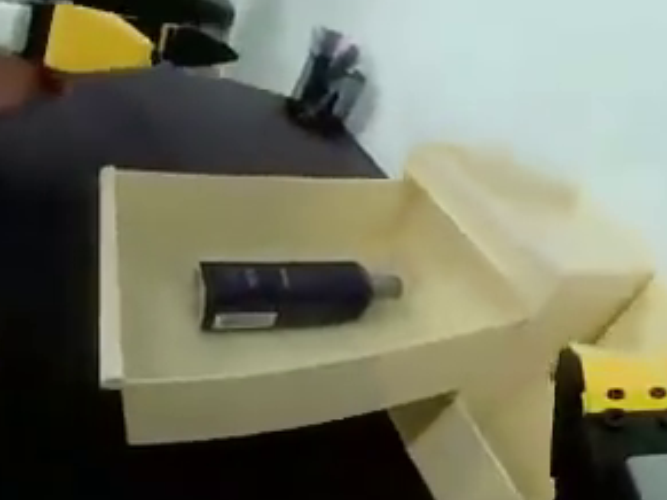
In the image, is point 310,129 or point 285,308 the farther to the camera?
point 310,129

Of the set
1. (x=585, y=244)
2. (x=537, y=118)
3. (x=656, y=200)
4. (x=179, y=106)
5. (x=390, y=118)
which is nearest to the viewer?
(x=585, y=244)

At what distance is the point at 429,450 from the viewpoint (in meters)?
0.27

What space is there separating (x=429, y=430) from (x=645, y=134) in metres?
0.30

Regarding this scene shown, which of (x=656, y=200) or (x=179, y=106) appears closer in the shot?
(x=656, y=200)

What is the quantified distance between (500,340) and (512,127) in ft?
1.07

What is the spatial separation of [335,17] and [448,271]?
676 millimetres

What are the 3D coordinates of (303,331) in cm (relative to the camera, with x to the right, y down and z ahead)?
(-1.5, 4.3, 25.4)

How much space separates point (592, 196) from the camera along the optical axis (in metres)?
0.40

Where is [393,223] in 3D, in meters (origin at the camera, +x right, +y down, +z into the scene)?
(0.038, -0.016, 0.313)

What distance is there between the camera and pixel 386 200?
0.30m

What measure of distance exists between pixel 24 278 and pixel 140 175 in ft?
0.33

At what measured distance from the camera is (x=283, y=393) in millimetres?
182

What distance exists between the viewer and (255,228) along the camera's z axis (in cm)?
27.2

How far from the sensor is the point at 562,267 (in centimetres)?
21.9

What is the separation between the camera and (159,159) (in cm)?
42.4

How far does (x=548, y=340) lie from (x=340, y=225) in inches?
5.64

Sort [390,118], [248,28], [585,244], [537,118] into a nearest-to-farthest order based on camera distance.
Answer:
[585,244], [537,118], [390,118], [248,28]

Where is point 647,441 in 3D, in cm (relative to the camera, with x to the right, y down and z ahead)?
(5.9, 4.0, 7.3)

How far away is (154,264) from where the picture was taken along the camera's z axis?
24.1cm

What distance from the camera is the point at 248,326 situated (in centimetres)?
23.5

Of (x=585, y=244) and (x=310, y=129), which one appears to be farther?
(x=310, y=129)

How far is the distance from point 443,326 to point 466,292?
0.03m
